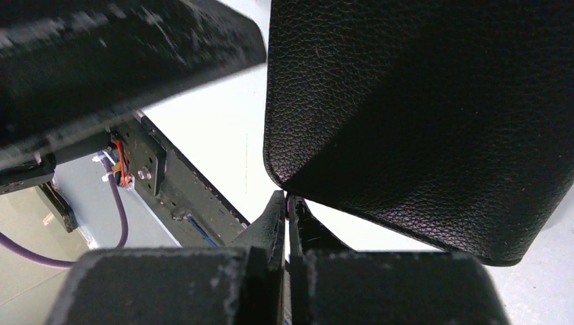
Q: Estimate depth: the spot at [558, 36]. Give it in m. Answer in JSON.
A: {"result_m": 0.079}
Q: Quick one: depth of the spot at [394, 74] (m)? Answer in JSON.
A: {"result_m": 0.099}
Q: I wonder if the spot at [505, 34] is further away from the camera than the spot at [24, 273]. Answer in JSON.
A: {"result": false}
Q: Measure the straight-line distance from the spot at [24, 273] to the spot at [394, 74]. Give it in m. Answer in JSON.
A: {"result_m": 1.624}
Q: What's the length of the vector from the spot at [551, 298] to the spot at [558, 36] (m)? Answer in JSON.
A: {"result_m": 0.104}
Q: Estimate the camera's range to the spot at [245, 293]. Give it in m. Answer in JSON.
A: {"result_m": 0.032}
